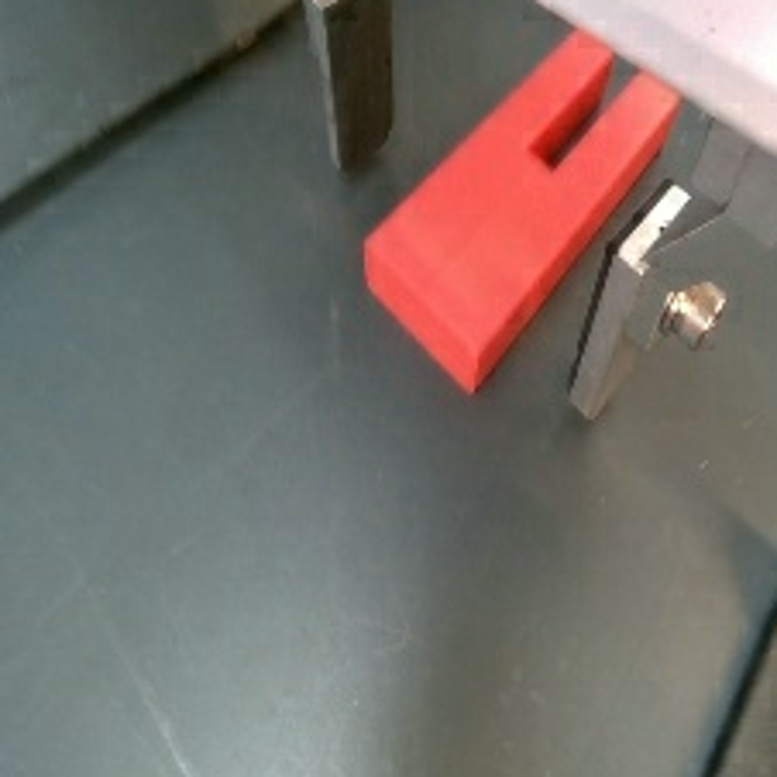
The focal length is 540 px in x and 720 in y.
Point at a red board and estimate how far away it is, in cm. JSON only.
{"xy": [483, 245], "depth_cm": 14.2}
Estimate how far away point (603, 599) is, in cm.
12.0
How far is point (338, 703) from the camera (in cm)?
11.1
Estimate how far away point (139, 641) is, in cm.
11.6
